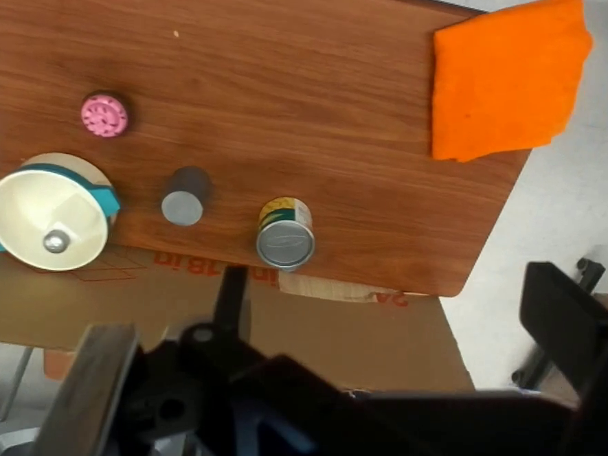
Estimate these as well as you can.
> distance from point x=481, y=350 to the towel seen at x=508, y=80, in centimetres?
145.3 centimetres
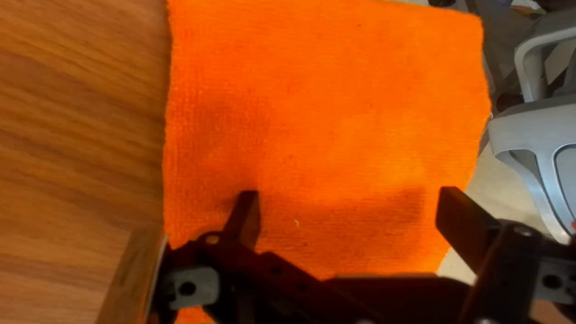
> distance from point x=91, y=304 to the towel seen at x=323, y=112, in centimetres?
14.7 centimetres
